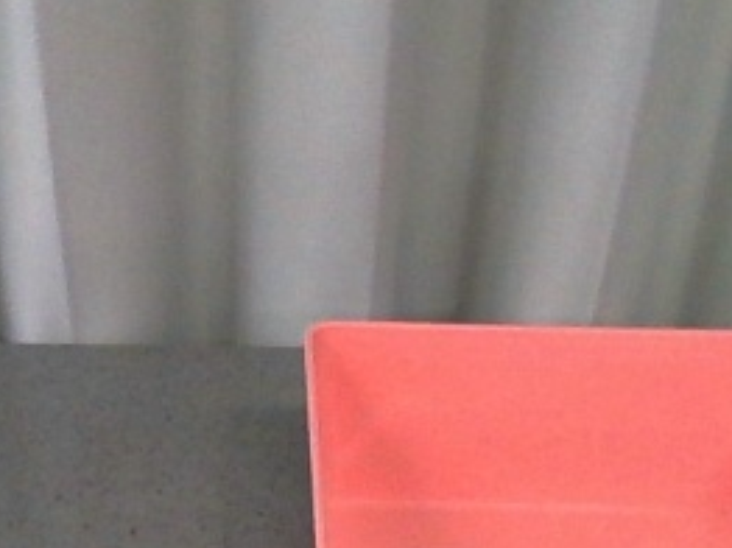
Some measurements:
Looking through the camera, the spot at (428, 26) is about 0.649 meters away.
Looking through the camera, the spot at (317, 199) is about 0.685 meters away.
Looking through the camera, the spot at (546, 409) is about 0.576 meters away.
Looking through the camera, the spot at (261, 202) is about 0.691 meters away.
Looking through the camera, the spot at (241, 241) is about 0.711 meters away.
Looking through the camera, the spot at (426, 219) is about 0.713 meters away.
